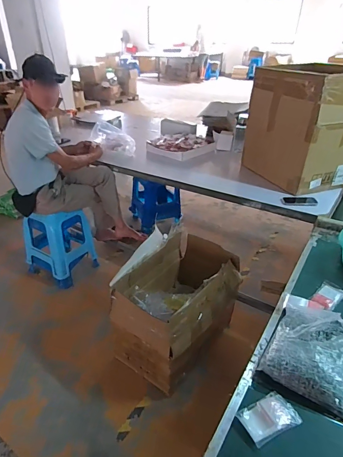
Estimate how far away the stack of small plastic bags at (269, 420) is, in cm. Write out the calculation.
Endpoints: (246, 432), (291, 405)
Physical size ≈ 11.1 cm
Size in pixels = sqrt((291 - 246)^2 + (432 - 405)^2) = 52 px
Focal length ≈ 310 px
Depth = focal length * physical size / size in pixels = 310 * 11.1 / 52 = 66.2 cm
